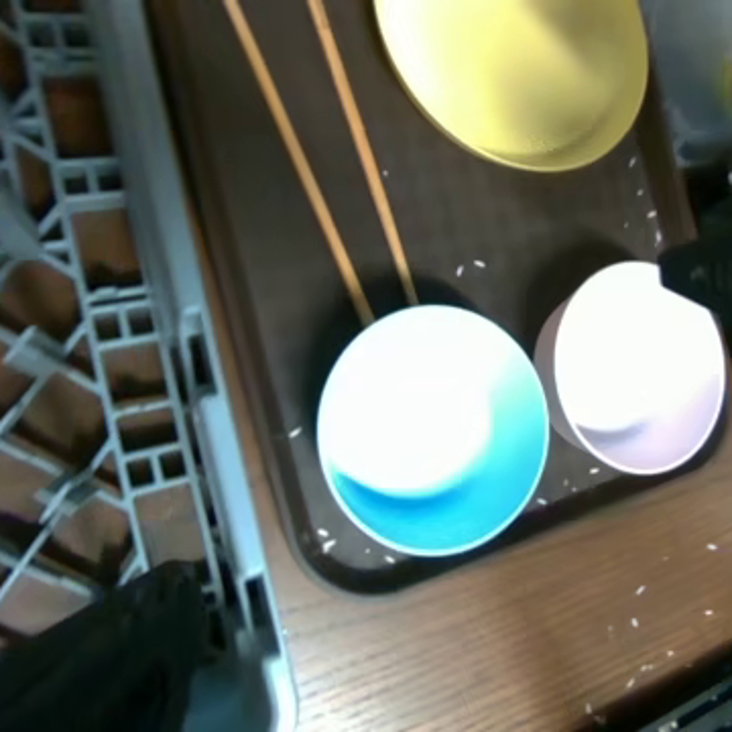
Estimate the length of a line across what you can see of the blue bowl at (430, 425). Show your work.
True size ≈ 12.2 cm
Edges: (433, 306), (433, 556)
Apparent size = 556 - 306 = 250 px
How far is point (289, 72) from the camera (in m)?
0.35
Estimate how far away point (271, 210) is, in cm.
33.9
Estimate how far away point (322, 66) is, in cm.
35.6
